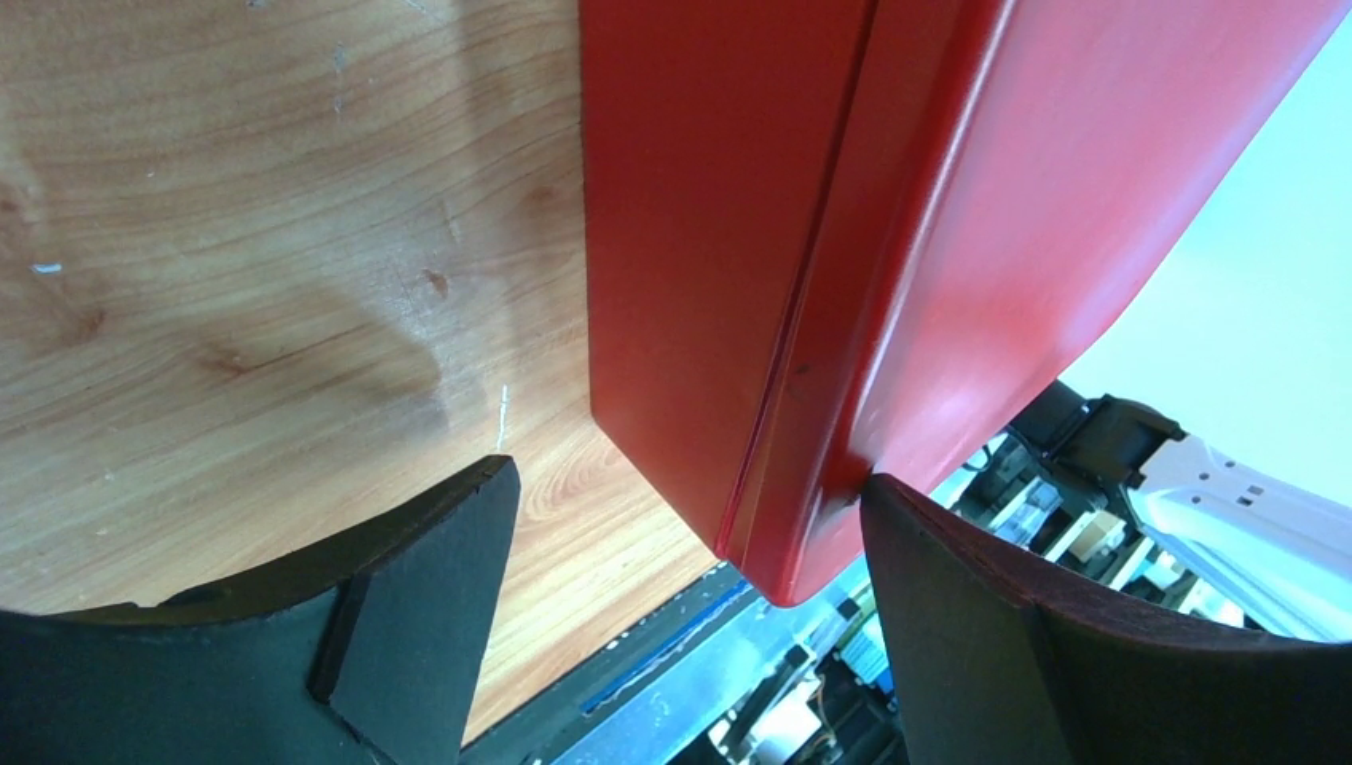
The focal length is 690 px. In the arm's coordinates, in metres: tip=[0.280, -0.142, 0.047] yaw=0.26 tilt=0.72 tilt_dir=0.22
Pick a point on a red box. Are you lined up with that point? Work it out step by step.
Red box: at (903, 179)
Where the gripper would land if lowered vertically: (573, 360)
Gap right in the picture ≈ 0.015 m
Gap up in the picture ≈ 0.080 m
Picture right, in the arm's axes = (cos(yaw), sin(yaw)) = (cos(0.26), sin(0.26)) = (0.966, 0.257)
Picture up, in the arm's axes = (-sin(yaw), cos(yaw)) = (-0.257, 0.966)
Move = gap right * picture right + gap up * picture up = 0.015 * (0.966, 0.257) + 0.080 * (-0.257, 0.966) = (-0.006, 0.081) m
Goal = tip + move = (0.280, -0.142) + (-0.006, 0.081) = (0.274, -0.061) m
Length of the move = sqrt((-0.006)^2 + 0.081^2) = 0.081 m
Lined up (within 0.02 m)? 0.081 >= 0.02, so no
